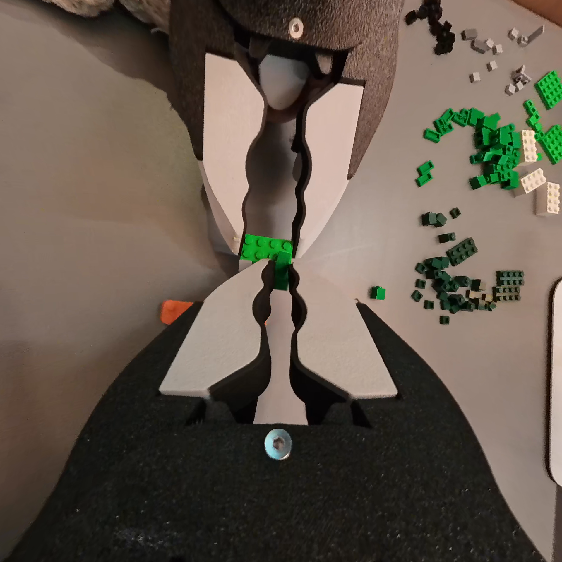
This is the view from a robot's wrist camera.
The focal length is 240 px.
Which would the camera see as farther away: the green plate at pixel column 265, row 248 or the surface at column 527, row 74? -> Looks like the surface at column 527, row 74.
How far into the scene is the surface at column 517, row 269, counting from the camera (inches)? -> Roughly 9.8 inches.
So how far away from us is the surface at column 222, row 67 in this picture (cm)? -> Around 9.9 centimeters.
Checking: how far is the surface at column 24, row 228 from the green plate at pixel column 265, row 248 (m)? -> About 0.153 meters, straight-line.
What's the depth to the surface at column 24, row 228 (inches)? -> Depth: 5.9 inches.
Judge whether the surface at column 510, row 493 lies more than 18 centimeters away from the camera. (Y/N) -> Y
